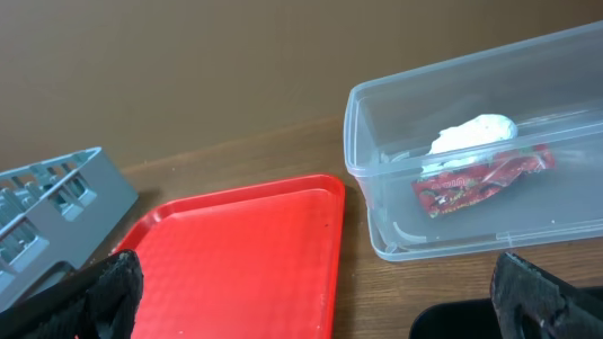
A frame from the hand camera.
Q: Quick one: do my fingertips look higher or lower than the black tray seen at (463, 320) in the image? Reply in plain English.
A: The fingertips are higher in the image.
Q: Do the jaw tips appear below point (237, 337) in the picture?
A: No.
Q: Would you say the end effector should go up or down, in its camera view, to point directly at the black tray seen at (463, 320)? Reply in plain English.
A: Down, in its own frame.
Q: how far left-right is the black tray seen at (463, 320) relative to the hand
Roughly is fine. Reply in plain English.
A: 0.09 m right, approximately.
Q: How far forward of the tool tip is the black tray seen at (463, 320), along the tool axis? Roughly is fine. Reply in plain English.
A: About 0.09 m.
